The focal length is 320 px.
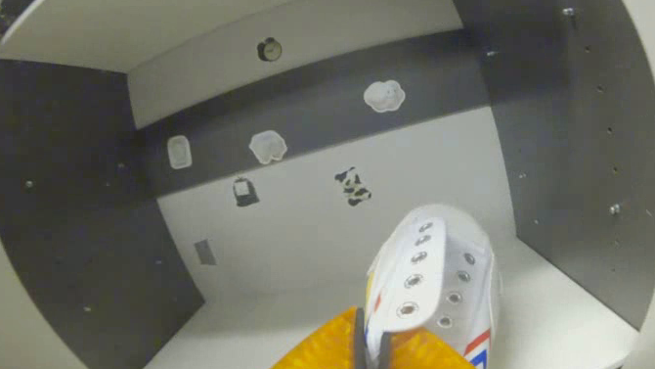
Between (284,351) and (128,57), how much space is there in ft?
1.553

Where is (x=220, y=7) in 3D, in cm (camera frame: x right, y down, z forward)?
(-14.1, -24.4, 31.5)

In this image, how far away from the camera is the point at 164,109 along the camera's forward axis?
0.403 metres

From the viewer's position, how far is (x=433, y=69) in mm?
348

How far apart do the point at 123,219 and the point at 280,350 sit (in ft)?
0.873

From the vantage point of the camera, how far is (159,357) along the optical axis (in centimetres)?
29.2

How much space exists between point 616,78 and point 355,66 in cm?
29.9

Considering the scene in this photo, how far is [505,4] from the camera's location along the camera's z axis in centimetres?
20.0

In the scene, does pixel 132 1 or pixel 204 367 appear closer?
pixel 132 1

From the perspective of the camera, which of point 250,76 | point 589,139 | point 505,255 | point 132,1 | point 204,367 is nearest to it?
point 589,139

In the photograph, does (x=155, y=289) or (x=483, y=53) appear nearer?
(x=483, y=53)

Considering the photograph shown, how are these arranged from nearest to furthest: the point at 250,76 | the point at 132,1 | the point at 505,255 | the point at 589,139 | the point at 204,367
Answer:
the point at 589,139
the point at 132,1
the point at 204,367
the point at 505,255
the point at 250,76

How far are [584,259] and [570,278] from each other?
46mm

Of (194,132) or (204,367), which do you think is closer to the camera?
(204,367)

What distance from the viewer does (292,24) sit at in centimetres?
36.2

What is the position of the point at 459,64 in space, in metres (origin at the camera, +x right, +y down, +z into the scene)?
(0.163, -0.172, 0.341)

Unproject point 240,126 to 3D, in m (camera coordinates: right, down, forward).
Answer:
(-0.115, -0.084, 0.395)

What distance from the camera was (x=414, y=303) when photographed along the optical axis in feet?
0.419

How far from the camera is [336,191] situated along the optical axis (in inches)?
15.55

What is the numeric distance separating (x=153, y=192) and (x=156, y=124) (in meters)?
0.114

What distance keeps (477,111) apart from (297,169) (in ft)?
0.800

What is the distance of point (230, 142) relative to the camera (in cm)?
40.1

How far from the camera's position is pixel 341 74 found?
1.200 feet
